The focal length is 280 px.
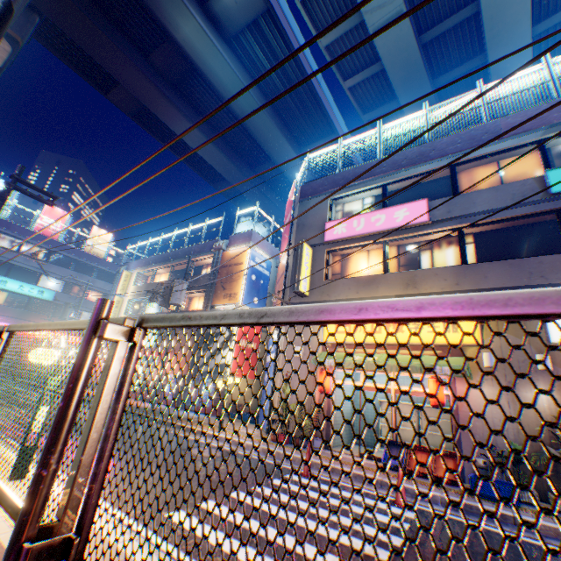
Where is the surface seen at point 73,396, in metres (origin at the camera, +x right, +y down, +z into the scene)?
(-1.00, 0.56, 1.36)

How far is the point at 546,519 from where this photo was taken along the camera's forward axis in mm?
5980

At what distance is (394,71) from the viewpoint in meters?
19.3

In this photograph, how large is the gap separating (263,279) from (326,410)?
39.6ft

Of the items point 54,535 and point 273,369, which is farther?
point 273,369

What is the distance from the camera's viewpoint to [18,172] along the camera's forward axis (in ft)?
41.4

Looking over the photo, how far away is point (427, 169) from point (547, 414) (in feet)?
31.4

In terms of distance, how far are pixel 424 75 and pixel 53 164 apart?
9397 centimetres

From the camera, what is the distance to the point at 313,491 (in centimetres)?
659

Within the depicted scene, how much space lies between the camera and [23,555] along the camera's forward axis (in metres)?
1.13

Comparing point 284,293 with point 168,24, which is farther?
point 168,24

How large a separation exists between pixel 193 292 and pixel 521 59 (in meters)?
27.4

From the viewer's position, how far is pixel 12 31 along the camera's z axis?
18.6 meters

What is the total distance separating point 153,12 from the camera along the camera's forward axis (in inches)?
738

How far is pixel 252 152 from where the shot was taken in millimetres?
31281

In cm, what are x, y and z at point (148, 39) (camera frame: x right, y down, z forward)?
(-1021, -1869, 2170)

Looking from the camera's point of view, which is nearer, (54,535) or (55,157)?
(54,535)

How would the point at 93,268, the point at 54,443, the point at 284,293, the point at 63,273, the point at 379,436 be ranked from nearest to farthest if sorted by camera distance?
the point at 54,443 → the point at 379,436 → the point at 284,293 → the point at 63,273 → the point at 93,268

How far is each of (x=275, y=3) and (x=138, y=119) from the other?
17534mm

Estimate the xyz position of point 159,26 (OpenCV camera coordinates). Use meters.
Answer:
(-8.97, -18.89, 20.88)

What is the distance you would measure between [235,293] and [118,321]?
17894 mm

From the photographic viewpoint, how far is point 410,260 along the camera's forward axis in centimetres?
1170

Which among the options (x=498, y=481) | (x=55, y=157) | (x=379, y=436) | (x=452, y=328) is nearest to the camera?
(x=498, y=481)
